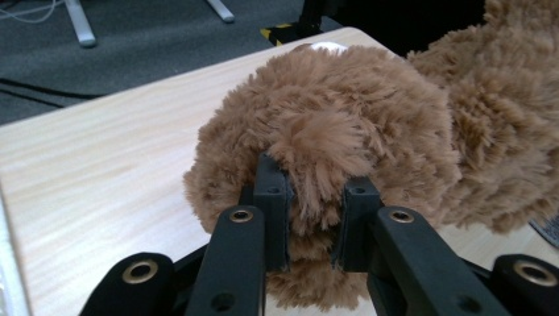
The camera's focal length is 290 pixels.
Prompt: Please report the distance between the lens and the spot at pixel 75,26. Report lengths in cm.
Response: I'd say 141.1 cm.

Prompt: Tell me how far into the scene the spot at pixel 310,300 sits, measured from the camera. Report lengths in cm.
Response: The camera is 10.6 cm from the spot at pixel 310,300.

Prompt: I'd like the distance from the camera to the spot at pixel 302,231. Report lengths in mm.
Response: 89 mm from the camera.

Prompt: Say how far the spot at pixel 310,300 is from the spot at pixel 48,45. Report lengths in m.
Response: Roughly 1.763 m in a straight line.

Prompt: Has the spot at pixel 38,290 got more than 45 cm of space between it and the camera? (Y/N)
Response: N

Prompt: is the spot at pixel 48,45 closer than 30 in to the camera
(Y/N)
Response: N

